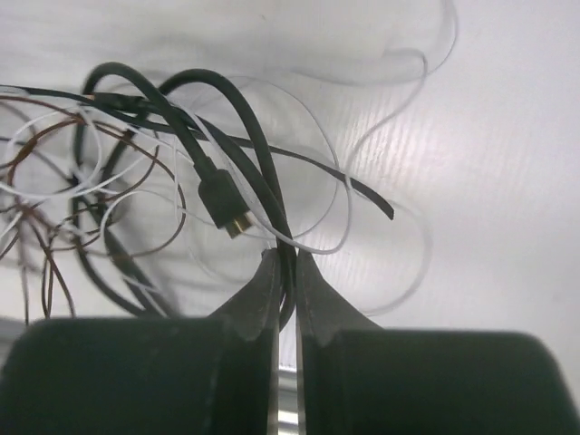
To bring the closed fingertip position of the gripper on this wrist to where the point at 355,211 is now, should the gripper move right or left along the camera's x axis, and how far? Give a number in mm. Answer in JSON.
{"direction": "right", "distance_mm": 42}

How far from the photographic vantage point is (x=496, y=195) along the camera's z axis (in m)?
0.22

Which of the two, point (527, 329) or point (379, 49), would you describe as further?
point (527, 329)

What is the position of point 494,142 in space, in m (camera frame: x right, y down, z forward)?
(0.123, -0.045, 0.214)

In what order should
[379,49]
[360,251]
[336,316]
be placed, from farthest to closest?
[360,251], [379,49], [336,316]

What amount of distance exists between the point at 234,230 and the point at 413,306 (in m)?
0.16

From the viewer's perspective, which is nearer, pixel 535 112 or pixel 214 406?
pixel 214 406

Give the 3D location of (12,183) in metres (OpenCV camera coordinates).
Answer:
(-0.186, -0.022, 0.232)

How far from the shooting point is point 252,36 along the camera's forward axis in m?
0.21

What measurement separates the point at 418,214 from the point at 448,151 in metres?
0.04

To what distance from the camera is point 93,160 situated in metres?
0.23

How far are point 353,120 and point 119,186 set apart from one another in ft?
0.51

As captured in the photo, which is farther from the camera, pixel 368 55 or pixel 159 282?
pixel 159 282

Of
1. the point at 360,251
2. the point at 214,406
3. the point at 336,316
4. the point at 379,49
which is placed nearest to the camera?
the point at 214,406

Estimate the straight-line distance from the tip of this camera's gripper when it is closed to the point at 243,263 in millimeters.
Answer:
96

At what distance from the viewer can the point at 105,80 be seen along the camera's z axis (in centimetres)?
21.5

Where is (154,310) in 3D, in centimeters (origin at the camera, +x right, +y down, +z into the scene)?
(-9.7, 6.5, 24.6)

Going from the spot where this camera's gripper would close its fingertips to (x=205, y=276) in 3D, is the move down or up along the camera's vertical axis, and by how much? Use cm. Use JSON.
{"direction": "down", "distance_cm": 2.3}

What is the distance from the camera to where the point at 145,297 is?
24.4 centimetres

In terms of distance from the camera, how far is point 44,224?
0.24 meters

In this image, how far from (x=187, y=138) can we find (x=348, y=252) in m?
0.14

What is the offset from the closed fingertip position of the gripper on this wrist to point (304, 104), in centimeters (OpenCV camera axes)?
(0.9, -8.5, 6.2)

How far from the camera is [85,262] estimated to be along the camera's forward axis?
24.0 centimetres

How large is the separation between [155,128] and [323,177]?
0.10m

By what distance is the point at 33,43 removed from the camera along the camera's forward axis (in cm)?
21.2

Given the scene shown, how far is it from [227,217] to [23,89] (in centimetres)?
18.4

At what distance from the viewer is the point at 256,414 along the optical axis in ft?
0.20
